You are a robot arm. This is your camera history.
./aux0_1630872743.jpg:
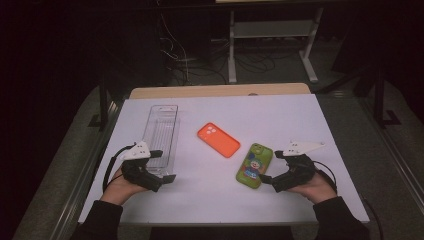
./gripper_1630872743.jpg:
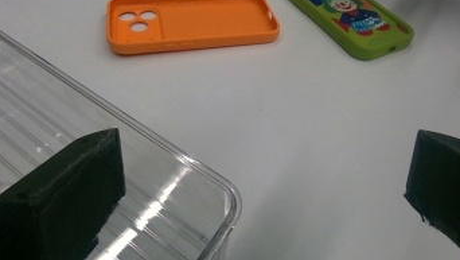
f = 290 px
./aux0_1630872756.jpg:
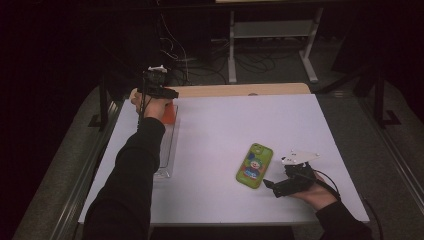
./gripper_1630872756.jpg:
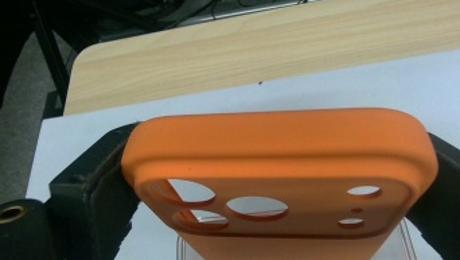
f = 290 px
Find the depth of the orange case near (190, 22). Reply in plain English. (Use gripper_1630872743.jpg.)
The estimated depth of the orange case near (190, 22) from the camera is 27.9cm.
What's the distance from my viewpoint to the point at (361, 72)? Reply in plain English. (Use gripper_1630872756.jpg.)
The distance between the lens and the point at (361, 72) is 23.4cm.
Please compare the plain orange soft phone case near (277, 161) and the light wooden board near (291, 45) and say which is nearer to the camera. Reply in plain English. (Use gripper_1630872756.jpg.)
When the plain orange soft phone case near (277, 161) and the light wooden board near (291, 45) are compared by distance to the camera, the closer is the plain orange soft phone case.
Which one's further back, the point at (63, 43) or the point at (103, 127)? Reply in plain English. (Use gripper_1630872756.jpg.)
For the point at (63, 43) versus the point at (103, 127), the deeper object is the point at (63, 43).
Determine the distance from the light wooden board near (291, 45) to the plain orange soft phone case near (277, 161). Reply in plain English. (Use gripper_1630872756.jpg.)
Going straight from the light wooden board near (291, 45) to the plain orange soft phone case near (277, 161) covers 24.4cm.
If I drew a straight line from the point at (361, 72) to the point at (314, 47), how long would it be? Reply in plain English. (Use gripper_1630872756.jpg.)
The distance from the point at (361, 72) to the point at (314, 47) is 5.9cm.
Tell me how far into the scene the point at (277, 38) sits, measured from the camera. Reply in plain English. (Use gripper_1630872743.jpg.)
The depth of the point at (277, 38) is 27.3cm.
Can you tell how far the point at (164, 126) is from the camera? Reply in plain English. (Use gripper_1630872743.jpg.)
The point at (164, 126) appears at a camera distance of 20.8cm.
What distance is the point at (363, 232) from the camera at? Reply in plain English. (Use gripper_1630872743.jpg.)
From where the picture was taken, the point at (363, 232) is about 17.1cm away.
